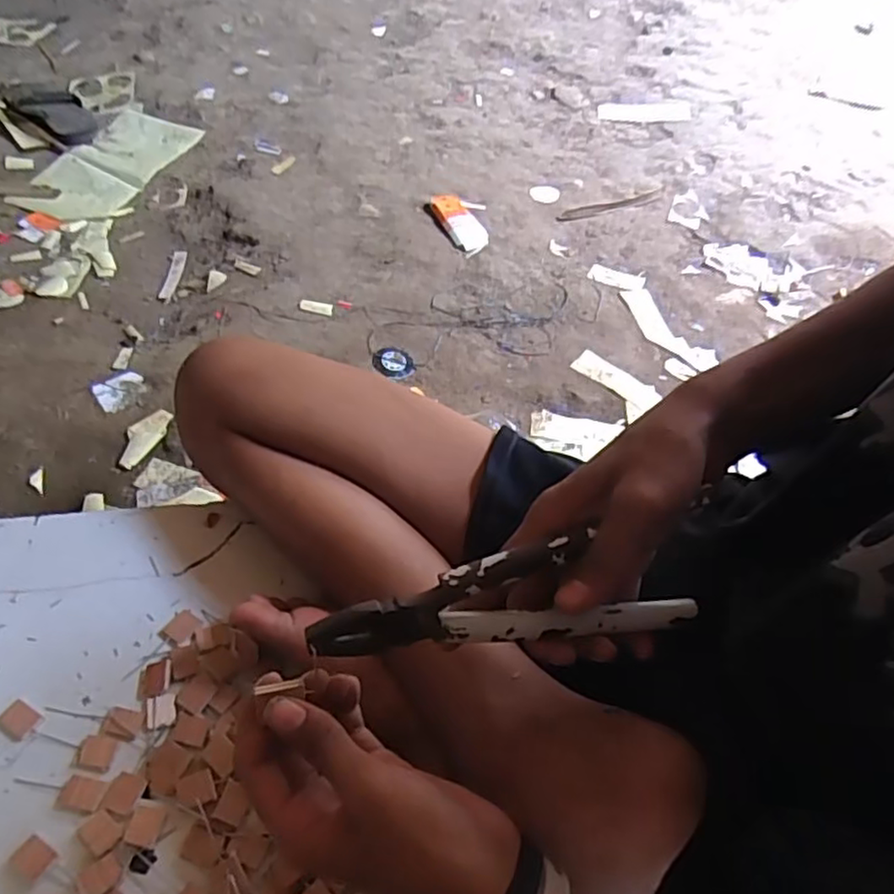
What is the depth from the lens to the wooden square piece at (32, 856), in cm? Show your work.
Edge pixels: (47, 841), (15, 878)
Real size across the line of sight ≈ 3.1 cm
Apparent size = √((47 − 15)² + (878 − 841)²) = 49 px
Focal length ≈ 660 px
Depth = focal length × real size ÷ apparent size = 660 × 3.1 ÷ 49 = 41.8 cm
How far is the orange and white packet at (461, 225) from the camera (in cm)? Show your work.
Edge pixels: (435, 195), (479, 253)
Real size across the line of sight ≈ 11.4 cm
Apparent size = √((479 − 435)² + (253 − 195)²) = 73 px
Depth = focal length × real size ÷ apparent size = 660 × 11.4 ÷ 73 = 103.1 cm
